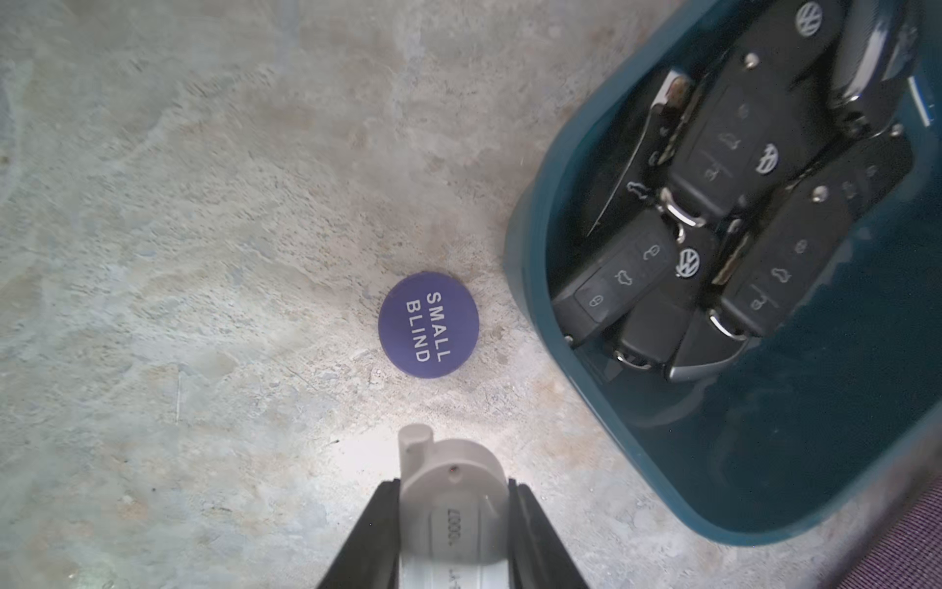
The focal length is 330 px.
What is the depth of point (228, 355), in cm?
14.4
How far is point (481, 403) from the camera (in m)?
0.163
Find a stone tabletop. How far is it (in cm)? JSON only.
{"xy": [152, 203], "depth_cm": 13.2}
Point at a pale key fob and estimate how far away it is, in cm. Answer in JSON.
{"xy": [448, 459], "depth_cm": 8.2}
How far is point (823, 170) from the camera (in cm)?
14.4
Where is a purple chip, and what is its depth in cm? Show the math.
Location: (428, 324)
Edge pixels: (428, 271), (428, 378)
Apparent span = 378 − 271 = 107 px
Physical span ≈ 4.6 cm
Depth = focal length × physical span ÷ apparent span = 330 × 4.6 ÷ 107 = 14.2 cm
